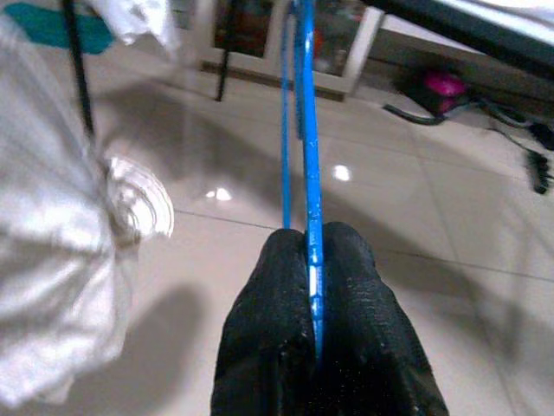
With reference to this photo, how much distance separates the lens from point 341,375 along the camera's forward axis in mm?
61

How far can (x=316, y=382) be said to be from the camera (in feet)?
0.21

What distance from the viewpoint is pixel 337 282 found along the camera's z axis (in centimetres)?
7.1

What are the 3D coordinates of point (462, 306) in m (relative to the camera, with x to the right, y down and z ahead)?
(0.509, 0.281, 0.959)

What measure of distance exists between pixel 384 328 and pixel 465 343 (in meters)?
1.01

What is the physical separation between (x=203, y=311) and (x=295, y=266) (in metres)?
0.81

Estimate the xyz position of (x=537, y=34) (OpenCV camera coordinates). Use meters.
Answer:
(0.261, -0.170, 0.351)

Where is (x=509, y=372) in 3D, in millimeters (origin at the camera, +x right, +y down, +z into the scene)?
(573, 415, 864)

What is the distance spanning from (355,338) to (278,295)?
15 millimetres

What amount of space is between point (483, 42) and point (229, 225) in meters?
0.75

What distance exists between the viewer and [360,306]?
0.06 meters

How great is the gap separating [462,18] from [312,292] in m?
0.41

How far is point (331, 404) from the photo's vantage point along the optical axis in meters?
0.06

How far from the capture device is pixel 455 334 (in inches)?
35.35

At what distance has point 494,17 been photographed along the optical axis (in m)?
0.37

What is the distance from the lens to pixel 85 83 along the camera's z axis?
87.5 cm

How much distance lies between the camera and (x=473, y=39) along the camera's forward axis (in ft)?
1.19

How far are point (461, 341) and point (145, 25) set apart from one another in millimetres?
1002
